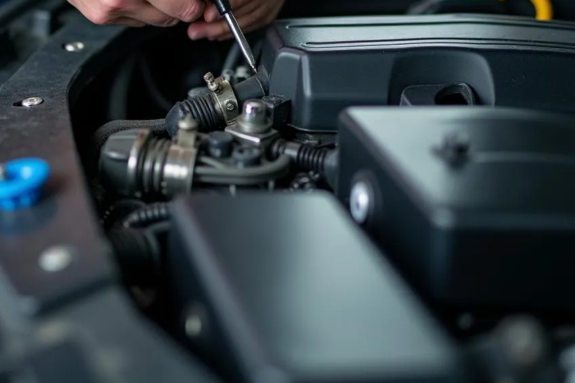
### Range to the blue plastic cap at x=15, y=183?
40.9 in

### The spot at x=19, y=133 is how far from the blue plastic cap at x=15, y=183?
4.7 in

### Tell me the distance from the camera to the spot at x=19, y=133.
45.4 in

### please estimate depth for the rubber hose at x=122, y=126
48.8 in

### Is the metal fitting at x=148, y=163 more distant from the camera than 60 in?
no

